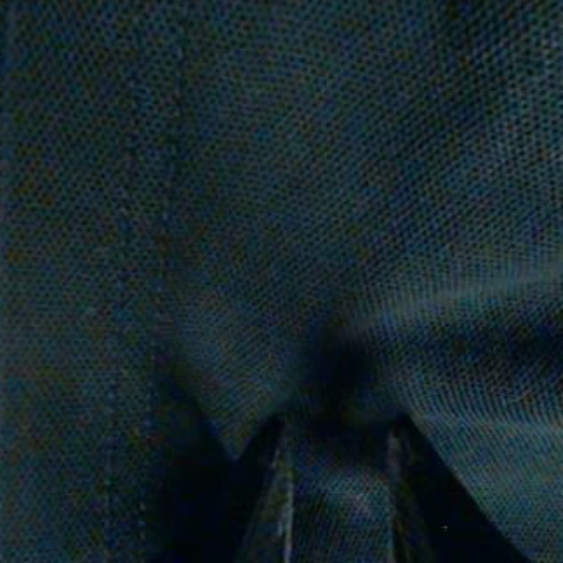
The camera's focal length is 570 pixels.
**Question:** Verify: TCP axis passes within 1 in of the dark fabric at 457,183.
**Answer:** No

